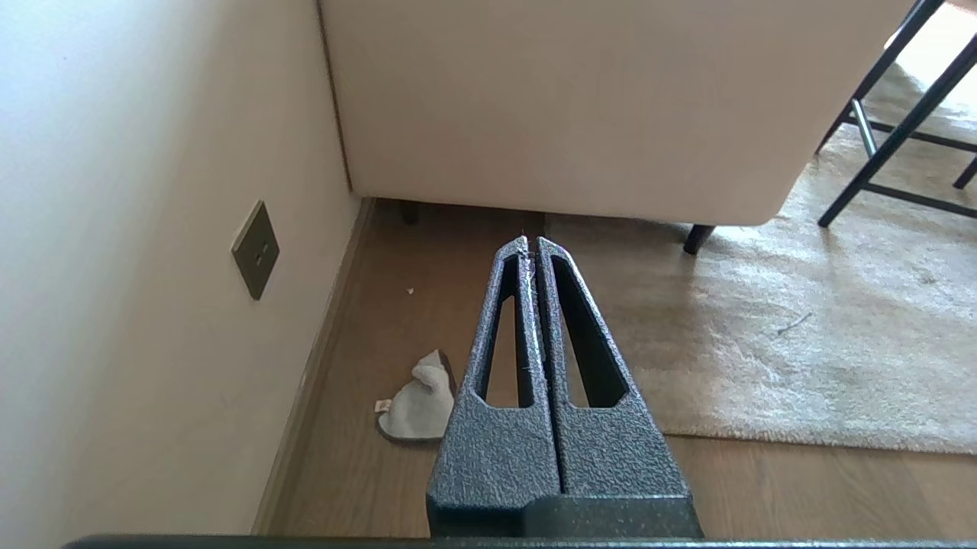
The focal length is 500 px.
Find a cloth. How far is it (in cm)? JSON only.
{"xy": [415, 404], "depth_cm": 79.4}
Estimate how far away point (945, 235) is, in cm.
123.8
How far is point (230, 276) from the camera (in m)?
0.510
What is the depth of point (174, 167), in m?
0.401
